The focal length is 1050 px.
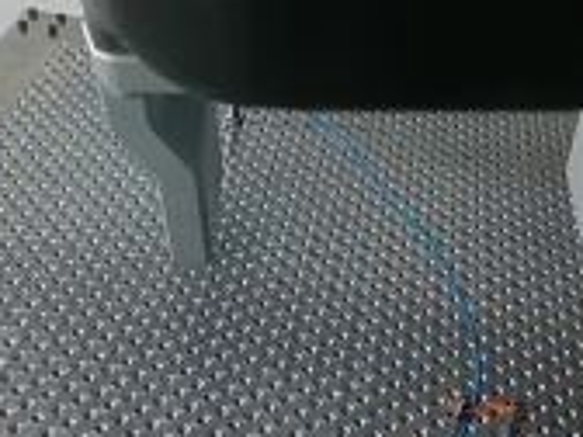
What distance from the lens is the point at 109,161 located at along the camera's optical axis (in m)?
0.901

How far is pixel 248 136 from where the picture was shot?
0.953 metres

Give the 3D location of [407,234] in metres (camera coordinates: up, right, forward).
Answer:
(-0.013, 0.095, 0.857)

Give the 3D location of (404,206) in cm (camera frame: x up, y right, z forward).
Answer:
(1.0, 9.5, 88.7)

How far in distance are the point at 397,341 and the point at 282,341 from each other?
82mm

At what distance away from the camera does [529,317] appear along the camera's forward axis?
30.90 inches

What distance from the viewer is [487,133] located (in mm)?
999

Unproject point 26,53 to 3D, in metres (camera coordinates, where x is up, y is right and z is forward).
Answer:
(0.162, -0.260, 1.040)

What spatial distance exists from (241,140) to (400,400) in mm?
331

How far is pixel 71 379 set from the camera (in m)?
0.695

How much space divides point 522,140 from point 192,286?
0.382 m

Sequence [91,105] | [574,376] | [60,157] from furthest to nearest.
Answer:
[91,105]
[60,157]
[574,376]

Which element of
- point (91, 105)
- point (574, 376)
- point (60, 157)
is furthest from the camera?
point (91, 105)

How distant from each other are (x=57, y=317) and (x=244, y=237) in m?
0.164

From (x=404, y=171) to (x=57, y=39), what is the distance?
15.34 inches

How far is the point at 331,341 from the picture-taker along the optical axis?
74.5 cm

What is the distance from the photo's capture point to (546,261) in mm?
842

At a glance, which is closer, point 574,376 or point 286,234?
point 574,376

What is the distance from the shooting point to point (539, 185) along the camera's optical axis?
93.3cm

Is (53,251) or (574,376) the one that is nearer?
(574,376)

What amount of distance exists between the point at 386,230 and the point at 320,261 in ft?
0.238

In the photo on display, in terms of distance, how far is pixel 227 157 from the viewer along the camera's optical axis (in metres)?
0.925
